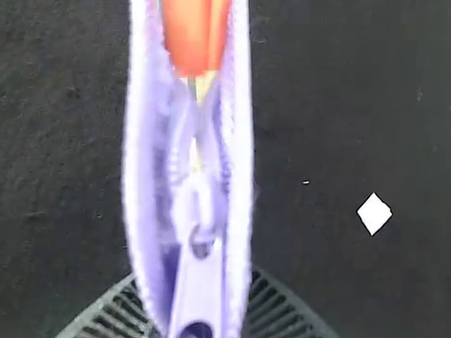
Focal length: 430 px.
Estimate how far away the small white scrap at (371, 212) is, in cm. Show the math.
True size ≈ 2.2 cm
Edge pixels: (362, 203), (384, 225)
Apparent size = sqrt((384 - 362)^2 + (225 - 203)^2) = 31 px
Distance = focal length * true size / apparent size = 430 * 2.2 / 31 = 30.5 cm
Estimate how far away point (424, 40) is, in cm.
35.1
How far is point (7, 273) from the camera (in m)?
0.269
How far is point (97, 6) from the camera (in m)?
0.312
